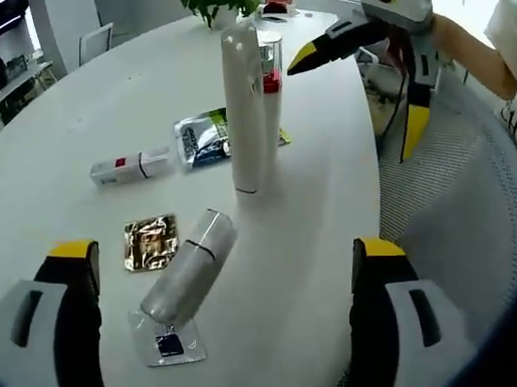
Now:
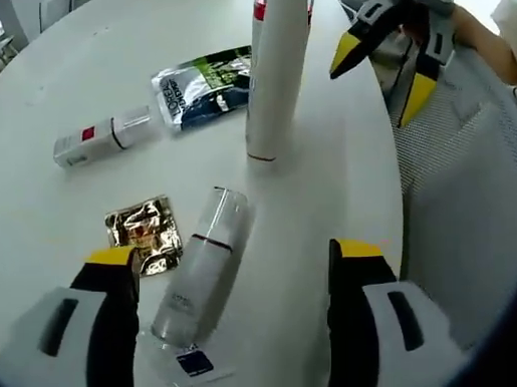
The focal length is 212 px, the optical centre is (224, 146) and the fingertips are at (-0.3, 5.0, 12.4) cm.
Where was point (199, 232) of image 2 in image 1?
[191, 238]
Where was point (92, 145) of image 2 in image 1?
[122, 171]
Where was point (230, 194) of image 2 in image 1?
[220, 215]
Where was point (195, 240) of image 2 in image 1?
[187, 244]
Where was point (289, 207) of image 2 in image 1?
[268, 231]
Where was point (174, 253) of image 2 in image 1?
[172, 255]
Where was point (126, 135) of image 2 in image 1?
[150, 168]
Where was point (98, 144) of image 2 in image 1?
[127, 171]
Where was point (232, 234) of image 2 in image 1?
[216, 243]
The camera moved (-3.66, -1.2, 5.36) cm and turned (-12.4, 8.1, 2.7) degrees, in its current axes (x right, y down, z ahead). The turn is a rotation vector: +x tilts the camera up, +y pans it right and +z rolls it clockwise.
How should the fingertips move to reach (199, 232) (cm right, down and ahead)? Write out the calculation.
In image 1: (191, 238)
Lens distortion: too large to triangulate
Estimated depth ≈ 13.6 cm
Right of the camera ≈ -1.7 cm
Down from the camera ≈ 5.8 cm
From the fingertips = (right, down, depth) - fingertips = (-1.7, 5.8, 13.6) - (-0.3, 5.0, 12.4) = (-1.4, 0.8, 1.2) cm
Between the fingers? maybe
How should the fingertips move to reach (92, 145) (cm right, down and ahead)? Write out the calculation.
In image 1: (122, 171)
Lens distortion: too large to triangulate
Estimated depth ≈ 18.4 cm
Right of the camera ≈ -13.3 cm
Down from the camera ≈ -0.1 cm
From the fingertips = (right, down, depth) - fingertips = (-13.3, -0.1, 18.4) - (-0.3, 5.0, 12.4) = (-13.0, -5.1, 6.0) cm
Between the fingers? no
